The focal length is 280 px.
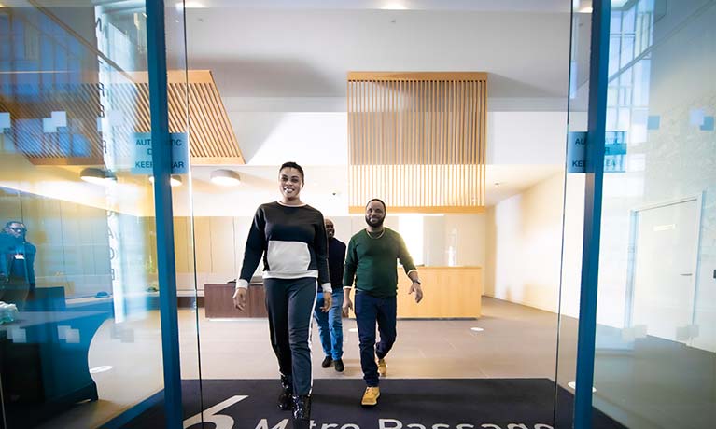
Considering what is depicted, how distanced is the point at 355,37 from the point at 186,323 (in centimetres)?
400

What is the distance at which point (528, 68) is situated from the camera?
449 centimetres

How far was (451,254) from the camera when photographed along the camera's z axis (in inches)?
259

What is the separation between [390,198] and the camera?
456 centimetres

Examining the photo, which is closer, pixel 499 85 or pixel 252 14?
pixel 252 14

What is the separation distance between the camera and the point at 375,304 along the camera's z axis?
2137 millimetres

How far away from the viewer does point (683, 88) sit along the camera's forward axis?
2.56 meters

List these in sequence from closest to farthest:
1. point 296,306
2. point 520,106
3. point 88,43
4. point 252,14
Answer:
1. point 296,306
2. point 88,43
3. point 252,14
4. point 520,106

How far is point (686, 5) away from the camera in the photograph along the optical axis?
2.27 meters

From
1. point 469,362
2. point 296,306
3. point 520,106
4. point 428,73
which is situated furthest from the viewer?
point 520,106

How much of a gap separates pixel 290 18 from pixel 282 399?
4268 millimetres

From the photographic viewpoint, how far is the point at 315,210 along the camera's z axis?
6.12 ft

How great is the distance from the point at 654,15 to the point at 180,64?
10.3 ft

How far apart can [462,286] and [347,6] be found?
433cm

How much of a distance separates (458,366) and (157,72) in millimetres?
3325

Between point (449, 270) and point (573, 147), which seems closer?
point (573, 147)

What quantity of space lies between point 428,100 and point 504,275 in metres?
5.10

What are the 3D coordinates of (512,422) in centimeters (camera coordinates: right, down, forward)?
(103, 139, 187)

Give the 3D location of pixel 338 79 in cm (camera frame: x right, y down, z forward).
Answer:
(-34, -231, 479)

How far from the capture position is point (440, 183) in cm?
457

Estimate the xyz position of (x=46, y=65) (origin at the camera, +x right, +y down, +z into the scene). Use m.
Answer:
(-2.36, -1.13, 2.11)

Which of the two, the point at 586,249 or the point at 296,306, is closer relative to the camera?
the point at 586,249

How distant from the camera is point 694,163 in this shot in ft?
7.96
